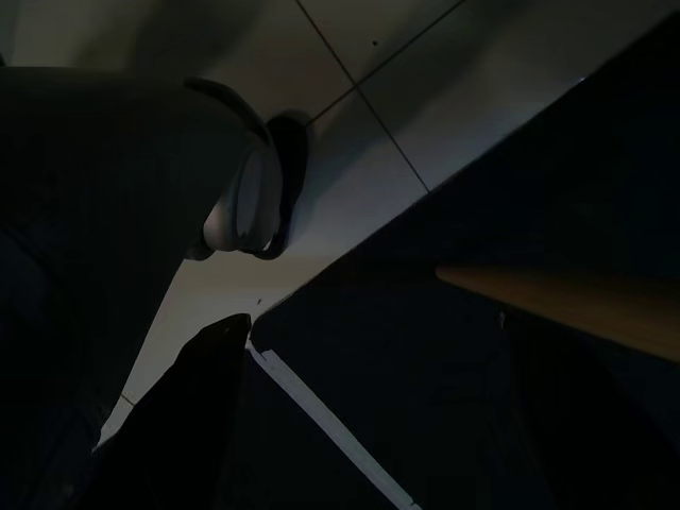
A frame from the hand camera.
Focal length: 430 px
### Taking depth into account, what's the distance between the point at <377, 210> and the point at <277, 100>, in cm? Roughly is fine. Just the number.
20

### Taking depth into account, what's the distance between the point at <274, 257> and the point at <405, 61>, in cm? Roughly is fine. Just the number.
32

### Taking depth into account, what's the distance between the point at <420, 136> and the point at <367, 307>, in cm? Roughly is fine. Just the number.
26

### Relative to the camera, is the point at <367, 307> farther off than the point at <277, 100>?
yes

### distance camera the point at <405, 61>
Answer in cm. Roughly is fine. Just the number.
56

